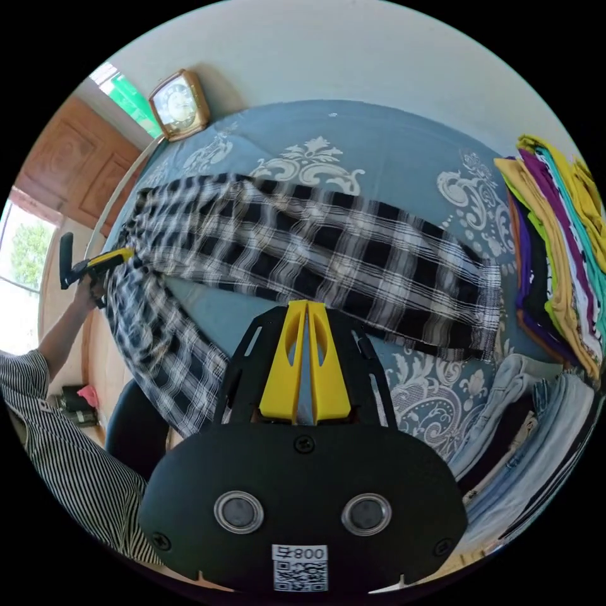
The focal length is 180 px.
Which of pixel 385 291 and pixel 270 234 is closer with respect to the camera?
pixel 385 291

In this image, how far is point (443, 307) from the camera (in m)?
0.174

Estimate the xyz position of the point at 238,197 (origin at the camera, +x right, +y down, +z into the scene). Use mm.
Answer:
(-115, -202, 272)

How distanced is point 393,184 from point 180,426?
0.532 meters

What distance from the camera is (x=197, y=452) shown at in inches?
1.51

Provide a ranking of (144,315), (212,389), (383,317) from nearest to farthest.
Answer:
(383,317), (212,389), (144,315)

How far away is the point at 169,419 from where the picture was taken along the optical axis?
9.09 inches

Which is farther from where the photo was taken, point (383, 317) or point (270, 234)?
point (270, 234)

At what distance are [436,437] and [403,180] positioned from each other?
374 millimetres

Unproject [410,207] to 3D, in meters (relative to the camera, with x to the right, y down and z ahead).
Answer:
(0.158, -0.147, 0.205)

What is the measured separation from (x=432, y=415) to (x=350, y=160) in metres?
0.403

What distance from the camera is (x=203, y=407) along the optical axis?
8.88 inches

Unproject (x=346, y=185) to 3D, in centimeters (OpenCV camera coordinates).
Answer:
(7.0, -19.1, 23.2)

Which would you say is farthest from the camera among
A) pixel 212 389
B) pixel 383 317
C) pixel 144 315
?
pixel 144 315

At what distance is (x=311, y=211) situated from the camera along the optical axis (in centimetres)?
23.7

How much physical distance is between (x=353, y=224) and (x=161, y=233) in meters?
0.419

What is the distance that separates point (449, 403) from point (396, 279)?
0.172 m

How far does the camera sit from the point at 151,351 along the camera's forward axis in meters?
0.267

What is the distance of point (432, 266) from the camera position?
7.34 inches

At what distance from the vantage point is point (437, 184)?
7.78 inches

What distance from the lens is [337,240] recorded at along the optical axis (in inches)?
8.68

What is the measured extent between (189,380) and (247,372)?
24.9cm

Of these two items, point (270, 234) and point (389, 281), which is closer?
point (389, 281)
